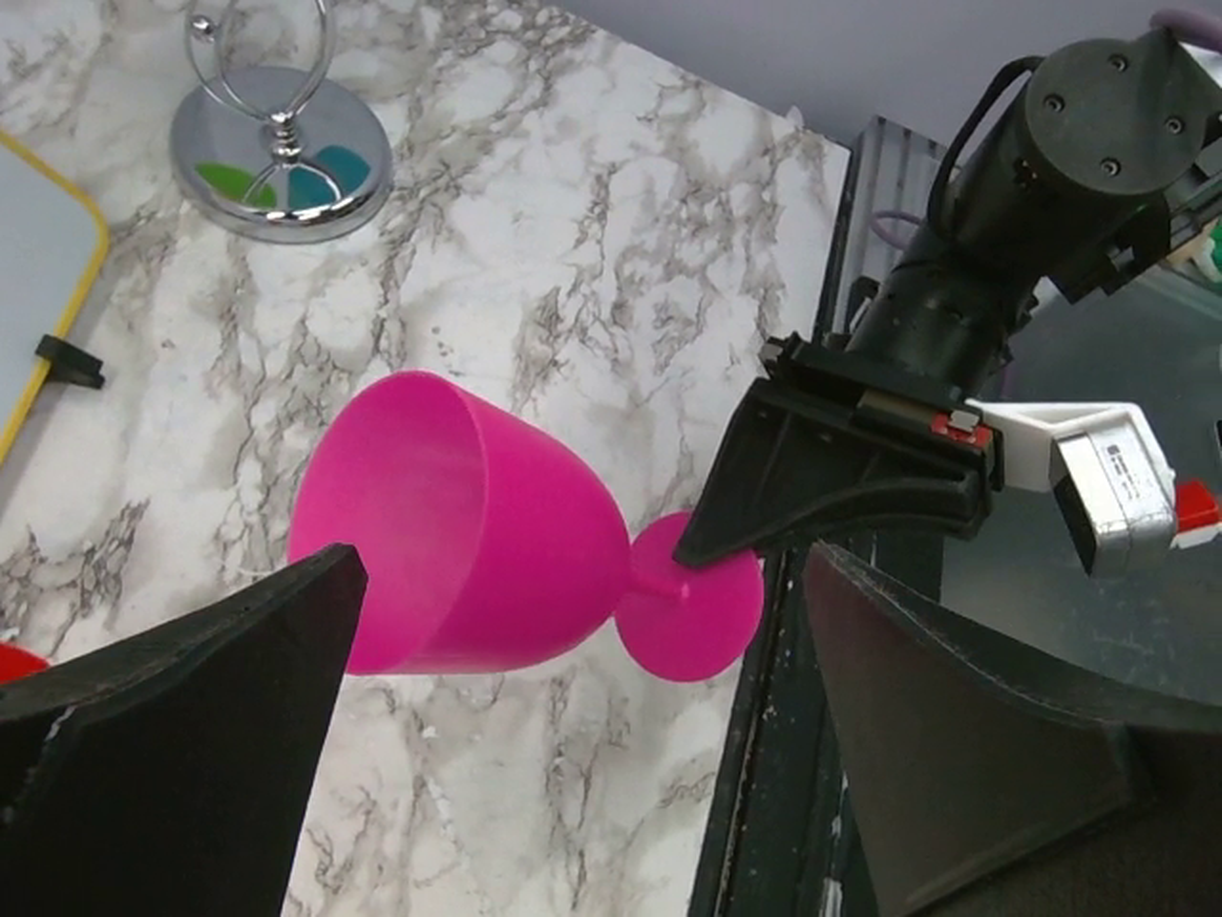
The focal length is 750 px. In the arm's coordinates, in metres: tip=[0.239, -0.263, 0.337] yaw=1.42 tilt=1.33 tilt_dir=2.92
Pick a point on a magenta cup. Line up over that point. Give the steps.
Magenta cup: pixel (489, 535)
Spot straight below the gripper: (530, 632)
Error right in the image ≈ -0.016 m
Error up in the image ≈ 0.016 m
Image right, in the arm's axes = (cos(yaw), sin(yaw)) = (cos(1.42), sin(1.42)) = (0.150, 0.989)
Image up, in the arm's axes = (-sin(yaw), cos(yaw)) = (-0.989, 0.150)
Move = error right × image right + error up × image up = -0.016 × (0.150, 0.989) + 0.016 × (-0.989, 0.150) = (-0.018, -0.013) m
New position = tip + move = (0.239, -0.263) + (-0.018, -0.013) = (0.221, -0.276) m
Length of the move = √((-0.018)² + (-0.013)²) = 0.022 m
Lined up before the move (within 0.02 m)? 0.022 ≥ 0.02, so no
